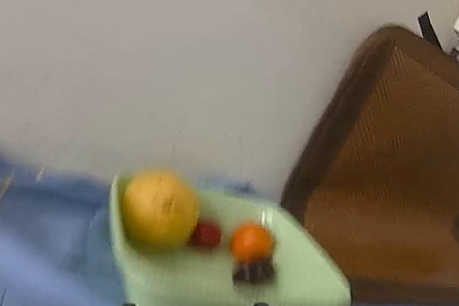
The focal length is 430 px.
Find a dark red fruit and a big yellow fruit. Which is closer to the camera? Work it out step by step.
Dark red fruit: at (207, 235), depth ≈ 38.4 cm
Big yellow fruit: at (160, 209), depth ≈ 33.2 cm
Comparison: 33.2 < 38.4
Answer: big yellow fruit
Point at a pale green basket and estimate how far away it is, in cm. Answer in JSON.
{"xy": [182, 290], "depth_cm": 24.1}
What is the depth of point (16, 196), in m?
0.35
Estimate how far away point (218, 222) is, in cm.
40.6
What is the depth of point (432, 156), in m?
0.49
